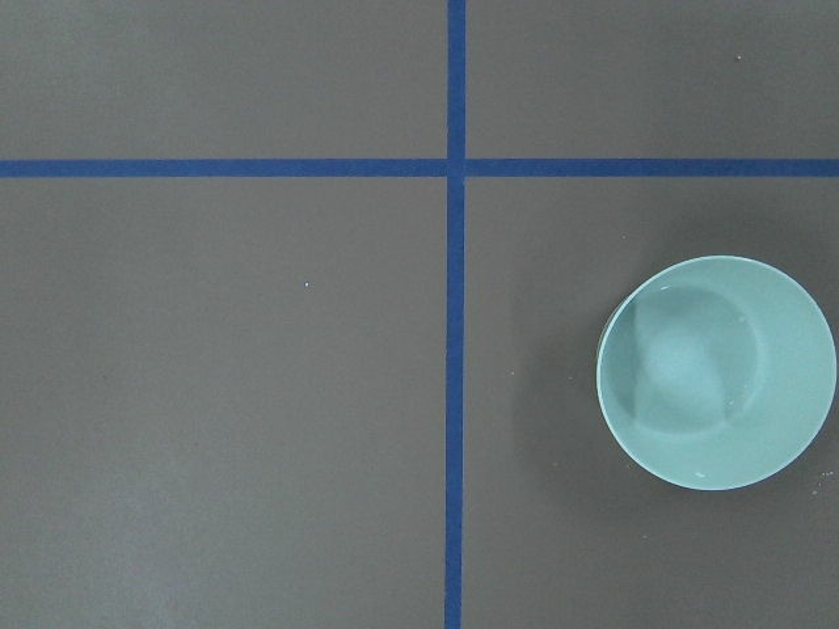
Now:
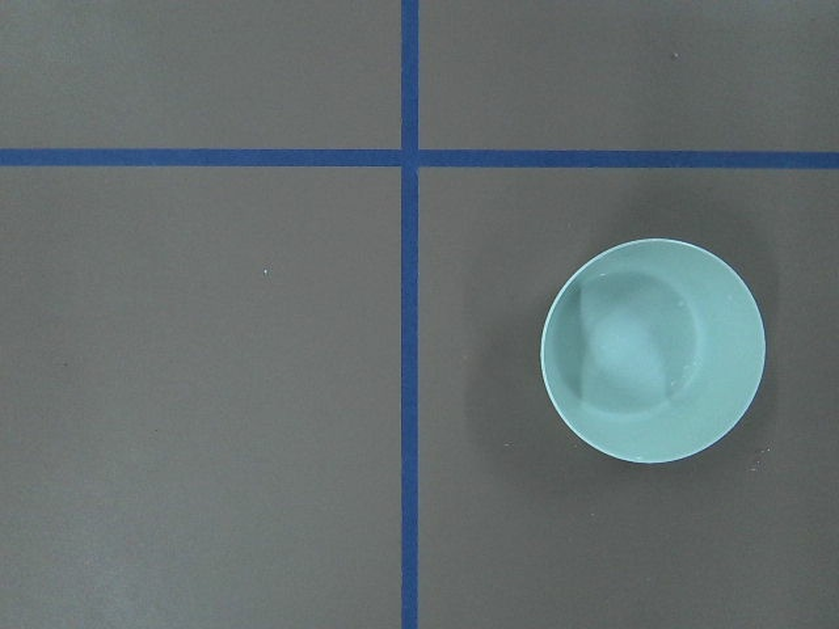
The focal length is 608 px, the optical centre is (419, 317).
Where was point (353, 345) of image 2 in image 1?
[396, 360]
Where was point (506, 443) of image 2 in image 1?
[554, 463]
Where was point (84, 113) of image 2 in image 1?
[124, 121]
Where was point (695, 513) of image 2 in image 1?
[752, 538]
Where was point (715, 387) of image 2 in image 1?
[777, 408]
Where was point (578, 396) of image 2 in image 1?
[631, 415]
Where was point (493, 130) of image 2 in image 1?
[545, 137]
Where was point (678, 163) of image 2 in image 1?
[742, 171]
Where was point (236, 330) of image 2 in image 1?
[277, 344]
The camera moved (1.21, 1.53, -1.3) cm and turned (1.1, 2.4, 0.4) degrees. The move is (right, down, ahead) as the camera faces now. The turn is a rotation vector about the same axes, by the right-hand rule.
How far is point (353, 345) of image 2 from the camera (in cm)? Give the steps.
In image 1: (396, 360)
Lens distortion: small
Corrected for the turn = (396, 360) rotated by (-1.1, -2.4, -0.4) degrees = (371, 372)
Disparity in y = 372 - 345 = 27 px
Pixels from centre = 372 - 317 = 55 px
Depth = (focal length * move down - pixels from centre * move ahead) / disparity = (608 * 1.53 - 55 * (-1.3)) / 27 = (930.24 - (-71.5)) / 27 = 1001.74 / 27 = 37.1 cm
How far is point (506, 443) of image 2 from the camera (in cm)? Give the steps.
In image 1: (554, 463)
Lens distortion: small
Corrected for the turn = (554, 463) rotated by (-1.1, -2.4, -0.4) degrees = (529, 473)
Disparity in y = 473 - 443 = 30 px
Pixels from centre = 473 - 317 = 156 px
Depth = (focal length * move down - pixels from centre * move ahead) / disparity = (608 * 1.53 - 156 * (-1.3)) / 30 = (930.24 - (-202.8)) / 30 = 1133.04 / 30 = 37.8 cm
